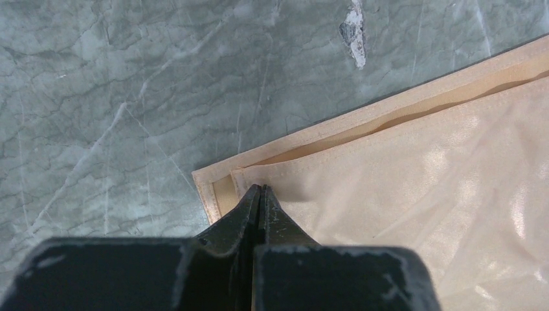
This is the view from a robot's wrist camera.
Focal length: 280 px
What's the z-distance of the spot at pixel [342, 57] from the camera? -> 13.9 centimeters
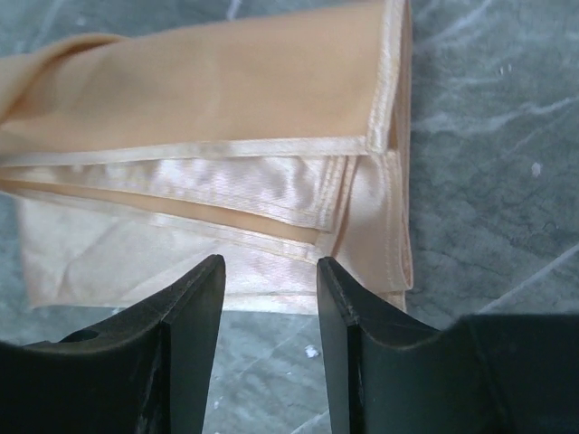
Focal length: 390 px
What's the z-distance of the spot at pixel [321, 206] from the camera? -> 18.4 centimeters
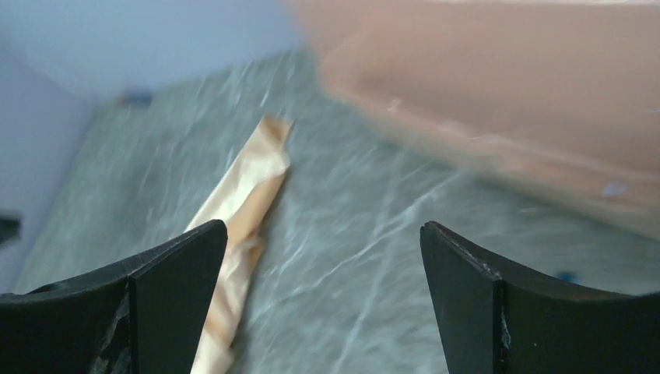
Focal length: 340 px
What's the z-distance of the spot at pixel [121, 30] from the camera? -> 55.8 centimeters
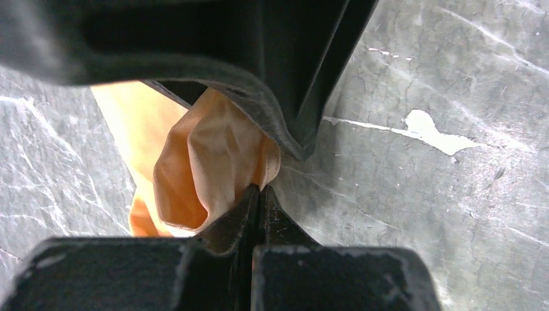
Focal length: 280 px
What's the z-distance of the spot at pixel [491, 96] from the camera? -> 12.2 centimeters
